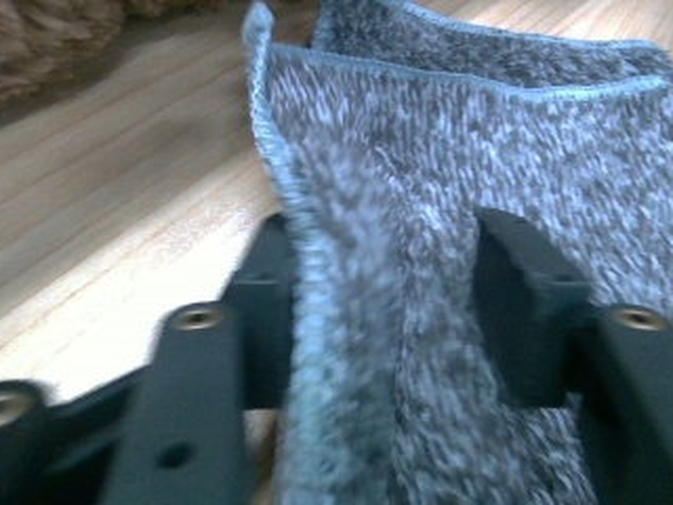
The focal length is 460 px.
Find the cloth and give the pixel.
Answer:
(507, 198)

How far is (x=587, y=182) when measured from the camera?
0.122 m

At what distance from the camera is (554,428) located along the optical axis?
0.082 m

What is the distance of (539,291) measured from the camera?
0.071m

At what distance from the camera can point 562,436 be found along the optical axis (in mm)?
81

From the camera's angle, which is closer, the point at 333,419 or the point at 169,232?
the point at 333,419

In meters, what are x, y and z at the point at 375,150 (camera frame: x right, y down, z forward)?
(0.010, -0.027, 0.119)

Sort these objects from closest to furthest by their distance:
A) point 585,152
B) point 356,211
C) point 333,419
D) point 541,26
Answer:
point 333,419, point 356,211, point 585,152, point 541,26

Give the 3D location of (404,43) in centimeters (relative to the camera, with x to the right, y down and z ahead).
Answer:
(2.1, -6.5, 14.0)

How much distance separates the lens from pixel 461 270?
99 mm

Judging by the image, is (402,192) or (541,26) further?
(541,26)

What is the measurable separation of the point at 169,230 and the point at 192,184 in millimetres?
15

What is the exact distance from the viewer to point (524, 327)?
0.247ft

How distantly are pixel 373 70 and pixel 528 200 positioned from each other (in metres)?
0.058

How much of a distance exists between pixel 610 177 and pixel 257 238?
0.328 ft

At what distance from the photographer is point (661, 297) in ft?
0.328

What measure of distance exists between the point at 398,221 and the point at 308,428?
4.9 cm

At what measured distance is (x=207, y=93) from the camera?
0.140m
